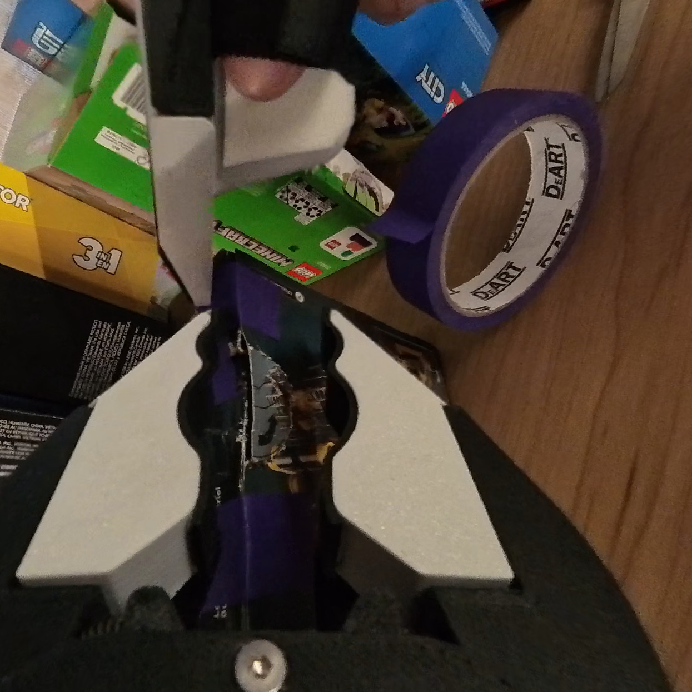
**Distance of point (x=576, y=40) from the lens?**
26.6 centimeters.

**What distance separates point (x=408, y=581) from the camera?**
6.5 centimeters.

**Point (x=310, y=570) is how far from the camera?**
12.6 centimeters.

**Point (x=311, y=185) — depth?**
24.6 centimeters.

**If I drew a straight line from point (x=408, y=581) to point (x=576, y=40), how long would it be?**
29.9 centimeters.

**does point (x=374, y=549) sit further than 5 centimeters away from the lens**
Yes.

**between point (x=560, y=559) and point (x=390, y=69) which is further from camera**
Point (x=390, y=69).

